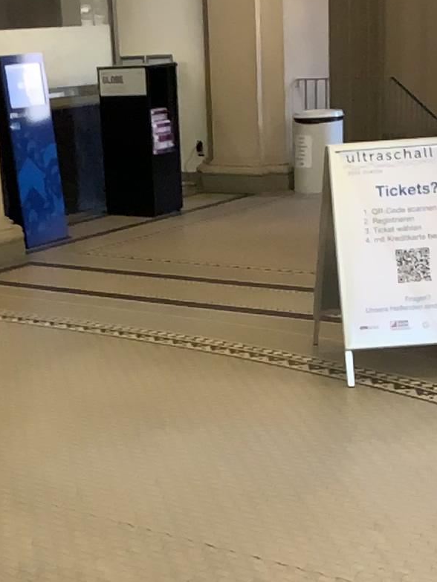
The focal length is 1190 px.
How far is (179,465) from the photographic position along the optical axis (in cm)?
424

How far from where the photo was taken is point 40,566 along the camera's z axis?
345 centimetres

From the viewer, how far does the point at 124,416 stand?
15.7 feet

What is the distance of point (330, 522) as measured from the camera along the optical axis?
373cm

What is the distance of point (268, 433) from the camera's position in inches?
180
